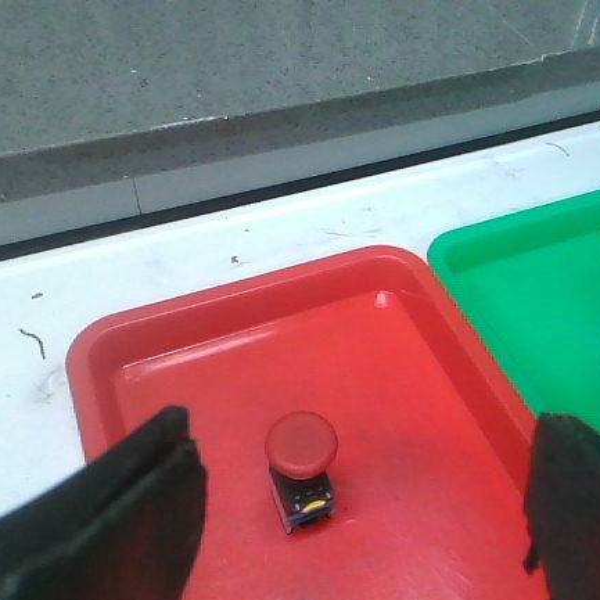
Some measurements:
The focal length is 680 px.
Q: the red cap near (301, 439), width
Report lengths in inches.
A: About 1.5 inches
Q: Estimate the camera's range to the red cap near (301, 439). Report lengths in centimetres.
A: About 35.8 centimetres
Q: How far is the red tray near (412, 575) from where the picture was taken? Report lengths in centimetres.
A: About 39.0 centimetres
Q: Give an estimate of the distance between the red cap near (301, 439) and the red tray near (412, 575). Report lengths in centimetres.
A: About 10.8 centimetres
